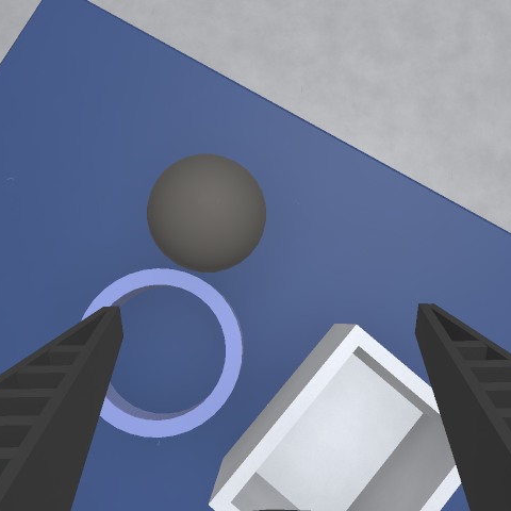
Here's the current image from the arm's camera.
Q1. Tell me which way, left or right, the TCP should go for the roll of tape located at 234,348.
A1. From what I can see, left.

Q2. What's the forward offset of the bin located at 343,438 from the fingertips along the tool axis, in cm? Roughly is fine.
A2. 17 cm more.

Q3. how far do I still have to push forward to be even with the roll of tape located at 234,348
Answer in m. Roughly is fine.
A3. It's 0.19 m.

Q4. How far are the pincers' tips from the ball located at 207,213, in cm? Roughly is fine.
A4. Distance is 20 cm.

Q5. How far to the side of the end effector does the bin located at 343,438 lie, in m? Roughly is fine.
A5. About 0.04 m to the right, I think.

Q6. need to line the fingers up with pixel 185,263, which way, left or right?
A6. Going by the photo, left.

